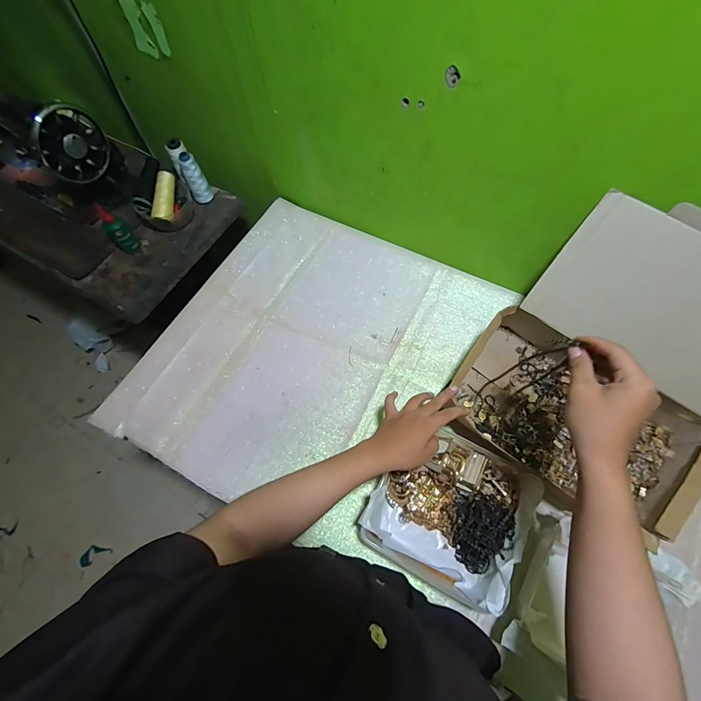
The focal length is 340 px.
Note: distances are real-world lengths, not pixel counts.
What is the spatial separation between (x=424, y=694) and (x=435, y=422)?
29.6 centimetres

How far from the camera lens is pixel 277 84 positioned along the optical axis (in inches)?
22.58

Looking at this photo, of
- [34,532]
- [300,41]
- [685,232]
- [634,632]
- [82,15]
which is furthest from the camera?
[34,532]

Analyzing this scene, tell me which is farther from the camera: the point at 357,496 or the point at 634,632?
the point at 357,496

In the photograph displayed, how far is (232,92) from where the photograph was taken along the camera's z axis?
0.644 metres

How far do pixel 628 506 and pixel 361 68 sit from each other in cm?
60.6

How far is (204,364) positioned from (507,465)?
55.5 centimetres

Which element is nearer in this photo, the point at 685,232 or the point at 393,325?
the point at 685,232

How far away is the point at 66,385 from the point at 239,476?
1318 millimetres

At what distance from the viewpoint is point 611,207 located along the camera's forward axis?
459 millimetres

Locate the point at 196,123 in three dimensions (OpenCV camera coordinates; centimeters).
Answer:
(-34.3, -50.8, 76.5)

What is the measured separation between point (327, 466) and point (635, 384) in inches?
12.69

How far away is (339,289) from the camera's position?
71.2cm

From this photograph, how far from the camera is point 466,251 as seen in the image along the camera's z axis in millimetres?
661

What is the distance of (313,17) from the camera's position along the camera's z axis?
1.496 feet

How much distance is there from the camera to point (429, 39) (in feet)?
1.367

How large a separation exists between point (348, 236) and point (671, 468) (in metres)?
0.698

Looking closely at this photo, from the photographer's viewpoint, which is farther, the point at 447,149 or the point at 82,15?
the point at 82,15

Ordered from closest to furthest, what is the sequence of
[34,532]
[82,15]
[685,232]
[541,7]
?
[541,7] → [685,232] → [82,15] → [34,532]

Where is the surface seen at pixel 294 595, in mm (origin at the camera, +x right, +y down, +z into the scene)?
(-39, 168, 234)

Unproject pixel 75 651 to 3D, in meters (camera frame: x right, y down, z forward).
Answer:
(-0.133, 0.146, 0.166)

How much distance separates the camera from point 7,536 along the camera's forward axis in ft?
3.750

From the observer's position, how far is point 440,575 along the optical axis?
1.625 ft
